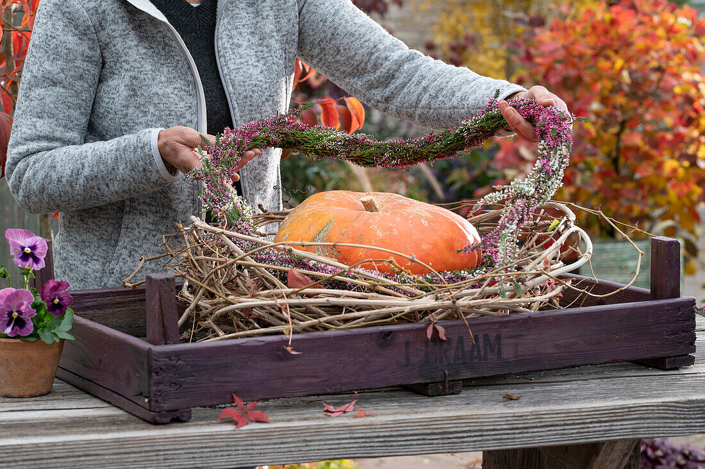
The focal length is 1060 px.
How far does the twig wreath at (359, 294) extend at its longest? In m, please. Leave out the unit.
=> 0.69
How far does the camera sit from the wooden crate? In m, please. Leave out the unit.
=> 1.37
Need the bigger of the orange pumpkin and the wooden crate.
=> wooden crate
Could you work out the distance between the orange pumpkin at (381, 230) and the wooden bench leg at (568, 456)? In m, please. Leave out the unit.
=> 0.47
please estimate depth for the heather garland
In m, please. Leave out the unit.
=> 1.62
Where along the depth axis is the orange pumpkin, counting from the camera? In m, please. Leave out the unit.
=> 1.53
